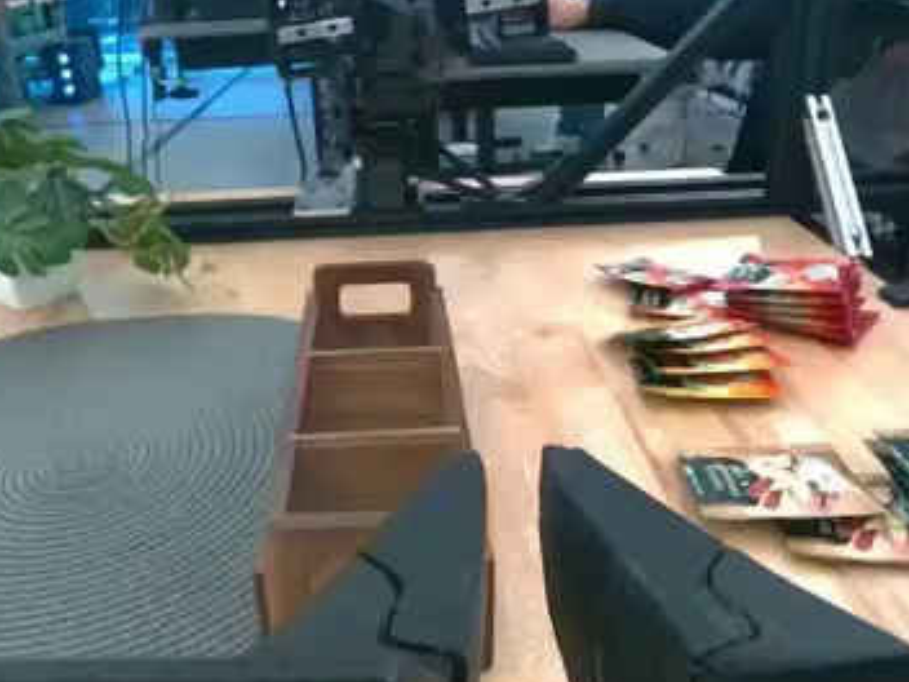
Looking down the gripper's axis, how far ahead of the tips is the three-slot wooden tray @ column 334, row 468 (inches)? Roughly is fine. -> About 7 inches.
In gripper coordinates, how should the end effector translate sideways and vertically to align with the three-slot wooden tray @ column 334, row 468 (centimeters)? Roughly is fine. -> 5 centimeters left and 11 centimeters down.
